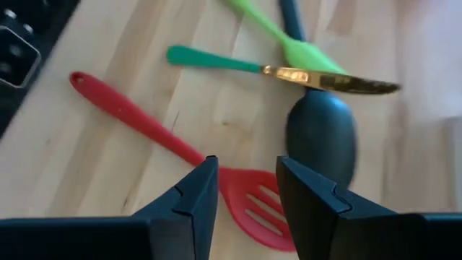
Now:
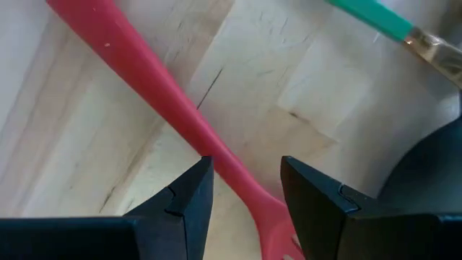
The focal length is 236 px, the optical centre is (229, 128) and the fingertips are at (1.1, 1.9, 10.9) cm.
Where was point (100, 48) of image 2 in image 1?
[115, 112]
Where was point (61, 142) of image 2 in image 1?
[96, 174]
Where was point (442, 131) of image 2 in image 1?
[301, 101]
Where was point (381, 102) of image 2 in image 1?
[270, 105]
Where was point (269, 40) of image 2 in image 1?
[200, 92]
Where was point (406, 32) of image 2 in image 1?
[259, 68]
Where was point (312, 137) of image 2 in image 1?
[240, 133]
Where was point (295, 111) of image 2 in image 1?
[225, 121]
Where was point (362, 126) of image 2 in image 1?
[266, 120]
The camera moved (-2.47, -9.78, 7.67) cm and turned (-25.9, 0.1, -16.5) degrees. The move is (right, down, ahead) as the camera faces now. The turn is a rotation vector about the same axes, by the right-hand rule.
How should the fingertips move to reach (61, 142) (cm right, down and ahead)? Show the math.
Same point in image 1: (96, 174)
Lens distortion: small
Corrected for the turn = (96, 174) rotated by (25.9, -0.1, 16.5) degrees = (96, 24)
Disparity in y = 24 - 142 = -118 px
Pixels from centre = 24 - 128 = -104 px
Depth = (focal length × move down - pixels from centre × move ahead) / disparity = (236 × (-9.78) - (-104) × 7.67) / (-118) = (-2308.08 - (-797.68)) / (-118) = -1510.4 / (-118) = 12.8 cm
Right of the camera = (x - centre x) × depth / focal length = (61 - 229) × 12.8 / 236 = -9.1 cm
Down from the camera = (y - centre y) × depth / focal length = (142 - 128) × 12.8 / 236 = 0.8 cm
Offset = (right, down, depth) - fingertips = (-9.1, 0.8, 12.8) - (1.1, 1.9, 10.9) = (-10.2, -1.1, 1.9) cm
Between the fingers? no
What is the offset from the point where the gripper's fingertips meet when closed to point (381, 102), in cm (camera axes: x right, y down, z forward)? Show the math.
Same point in image 1: (270, 105)
Lens distortion: small
Corrected for the turn = (270, 105) rotated by (25.9, -0.1, 16.5) degrees = (298, 1)
Disparity in y = 1 - 102 = -101 px
Pixels from centre = 1 - 128 = -127 px
Depth = (focal length × move down - pixels from centre × move ahead) / disparity = (236 × (-9.78) - (-127) × 7.67) / (-101) = (-2308.08 - (-974.09)) / (-101) = -1333.99 / (-101) = 13.2 cm
Right of the camera = (x - centre x) × depth / focal length = (381 - 229) × 13.2 / 236 = 8.5 cm
Down from the camera = (y - centre y) × depth / focal length = (102 - 128) × 13.2 / 236 = -1.5 cm
Offset = (right, down, depth) - fingertips = (8.5, -1.5, 13.2) - (1.1, 1.9, 10.9) = (7.4, -3.4, 2.3) cm
Between the fingers? no
